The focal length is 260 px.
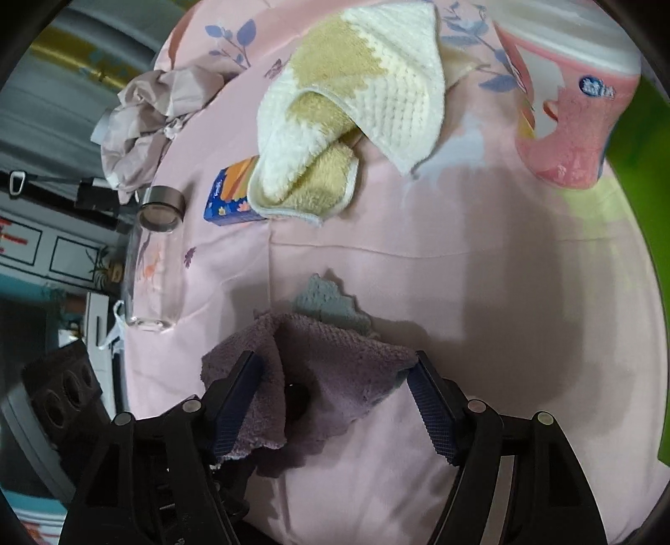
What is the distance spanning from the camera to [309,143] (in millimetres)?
129

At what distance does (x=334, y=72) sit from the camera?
0.12m

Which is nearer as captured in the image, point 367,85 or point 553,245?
point 553,245

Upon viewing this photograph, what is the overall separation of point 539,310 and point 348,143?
5.48 inches

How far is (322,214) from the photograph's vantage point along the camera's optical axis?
0.486 ft

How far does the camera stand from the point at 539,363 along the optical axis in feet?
0.27

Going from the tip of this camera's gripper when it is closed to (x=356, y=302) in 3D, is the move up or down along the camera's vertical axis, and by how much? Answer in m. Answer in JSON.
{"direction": "up", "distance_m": 0.028}

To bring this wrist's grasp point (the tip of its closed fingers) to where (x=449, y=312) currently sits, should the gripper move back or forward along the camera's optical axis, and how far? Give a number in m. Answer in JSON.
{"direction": "back", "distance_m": 0.019}

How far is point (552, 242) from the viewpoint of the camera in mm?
88

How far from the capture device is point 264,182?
148mm

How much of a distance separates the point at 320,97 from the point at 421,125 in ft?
0.20

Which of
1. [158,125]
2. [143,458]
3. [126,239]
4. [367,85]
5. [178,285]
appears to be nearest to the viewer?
[143,458]

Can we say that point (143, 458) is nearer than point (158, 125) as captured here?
Yes

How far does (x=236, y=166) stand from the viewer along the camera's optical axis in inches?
7.25

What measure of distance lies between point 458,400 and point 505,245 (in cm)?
7.4

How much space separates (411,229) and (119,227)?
2.68 m

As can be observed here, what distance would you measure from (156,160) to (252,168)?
17.01 inches

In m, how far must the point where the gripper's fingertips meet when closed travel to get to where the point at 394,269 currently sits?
0.05

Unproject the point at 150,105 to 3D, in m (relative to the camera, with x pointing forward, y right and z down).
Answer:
(0.328, -0.372, -0.371)

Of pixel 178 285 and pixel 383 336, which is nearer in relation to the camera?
pixel 383 336

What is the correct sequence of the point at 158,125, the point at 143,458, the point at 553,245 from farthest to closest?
the point at 158,125 → the point at 553,245 → the point at 143,458

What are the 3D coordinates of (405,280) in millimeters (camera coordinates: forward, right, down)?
(125, 36, -3)

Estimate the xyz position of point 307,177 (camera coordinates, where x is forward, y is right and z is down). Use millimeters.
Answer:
(144, -15, -65)

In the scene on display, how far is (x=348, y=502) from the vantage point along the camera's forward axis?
109mm

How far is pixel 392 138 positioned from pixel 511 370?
13.2 centimetres

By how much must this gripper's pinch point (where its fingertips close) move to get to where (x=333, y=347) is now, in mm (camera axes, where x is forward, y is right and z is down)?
(-13, -1, -9)

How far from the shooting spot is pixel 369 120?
0.12 meters
